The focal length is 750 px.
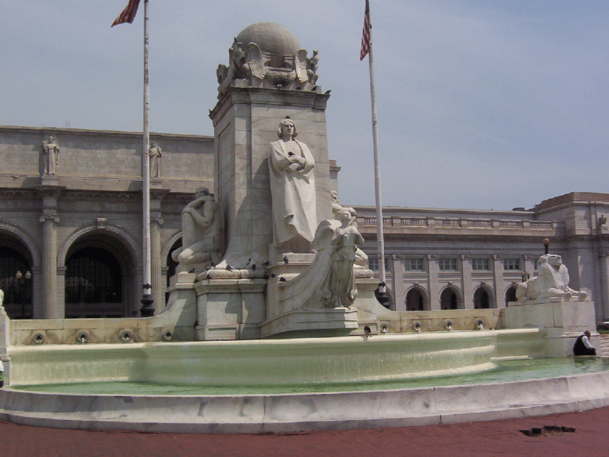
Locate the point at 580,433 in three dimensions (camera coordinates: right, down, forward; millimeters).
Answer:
(3283, 2432, 8918)

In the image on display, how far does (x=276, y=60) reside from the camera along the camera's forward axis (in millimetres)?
17245

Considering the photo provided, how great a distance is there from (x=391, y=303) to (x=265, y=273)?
52.7 metres

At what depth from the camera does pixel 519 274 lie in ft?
239

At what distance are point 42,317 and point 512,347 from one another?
4682 cm

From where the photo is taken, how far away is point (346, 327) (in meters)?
13.6

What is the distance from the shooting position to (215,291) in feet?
51.3

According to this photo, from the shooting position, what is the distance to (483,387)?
982cm

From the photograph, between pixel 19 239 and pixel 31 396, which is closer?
pixel 31 396

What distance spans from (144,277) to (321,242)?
2005 centimetres

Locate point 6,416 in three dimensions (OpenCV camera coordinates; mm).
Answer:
(-4294, 2706, 10731)

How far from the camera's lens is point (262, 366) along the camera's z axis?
11792mm

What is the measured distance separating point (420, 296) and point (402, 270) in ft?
20.4

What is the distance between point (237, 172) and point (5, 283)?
5109 centimetres

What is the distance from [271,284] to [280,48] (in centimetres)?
558

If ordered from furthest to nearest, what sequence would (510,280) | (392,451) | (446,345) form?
(510,280) > (446,345) > (392,451)

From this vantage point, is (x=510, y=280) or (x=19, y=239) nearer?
(x=19, y=239)

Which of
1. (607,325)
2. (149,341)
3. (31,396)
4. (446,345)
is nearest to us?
(31,396)

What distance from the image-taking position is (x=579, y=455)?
7.88 m

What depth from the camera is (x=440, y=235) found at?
6954 centimetres

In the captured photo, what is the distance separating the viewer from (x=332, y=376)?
11863mm

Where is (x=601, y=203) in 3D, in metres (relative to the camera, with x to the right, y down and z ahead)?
(30.23, -2.53, 76.38)

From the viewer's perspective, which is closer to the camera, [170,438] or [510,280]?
[170,438]
